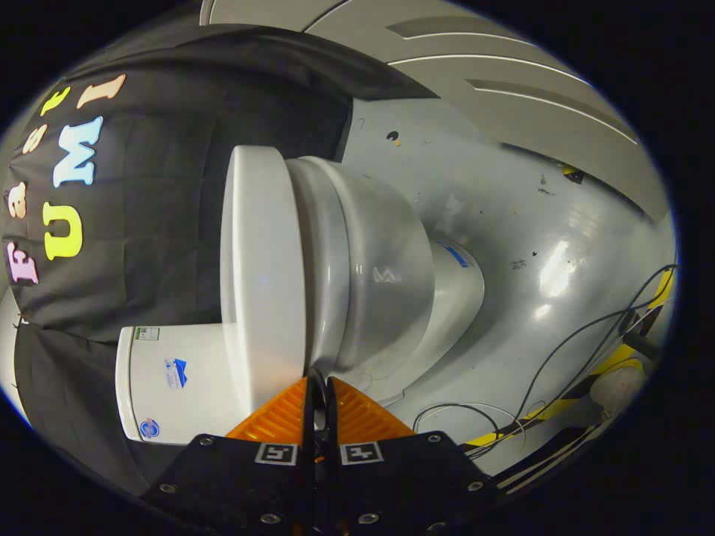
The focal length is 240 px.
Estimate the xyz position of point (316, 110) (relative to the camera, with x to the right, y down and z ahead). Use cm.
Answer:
(-14.9, -81.3, 86.7)

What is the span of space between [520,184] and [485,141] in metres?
0.15

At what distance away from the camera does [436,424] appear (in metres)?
0.49

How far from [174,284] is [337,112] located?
1.20 m

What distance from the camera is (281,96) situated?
759 millimetres

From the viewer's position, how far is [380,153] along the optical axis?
73.1 cm

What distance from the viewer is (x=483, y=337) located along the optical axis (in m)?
0.47

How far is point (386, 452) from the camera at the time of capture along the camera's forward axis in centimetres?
6.1

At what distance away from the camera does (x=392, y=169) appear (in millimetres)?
699

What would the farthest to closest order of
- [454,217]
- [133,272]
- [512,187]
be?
[133,272] → [454,217] → [512,187]

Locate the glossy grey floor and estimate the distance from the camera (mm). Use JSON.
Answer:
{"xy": [512, 223], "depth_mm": 433}

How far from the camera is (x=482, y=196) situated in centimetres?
48.5

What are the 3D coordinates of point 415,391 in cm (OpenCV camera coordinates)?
(17.4, 38.5, 58.4)

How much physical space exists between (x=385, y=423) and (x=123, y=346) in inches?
23.68

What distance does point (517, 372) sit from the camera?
386 mm

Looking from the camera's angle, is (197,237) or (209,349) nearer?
(209,349)

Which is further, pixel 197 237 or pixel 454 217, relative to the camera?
pixel 197 237

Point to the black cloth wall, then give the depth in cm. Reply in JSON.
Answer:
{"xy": [154, 208], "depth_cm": 73.1}

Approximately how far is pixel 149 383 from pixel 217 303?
0.79 meters
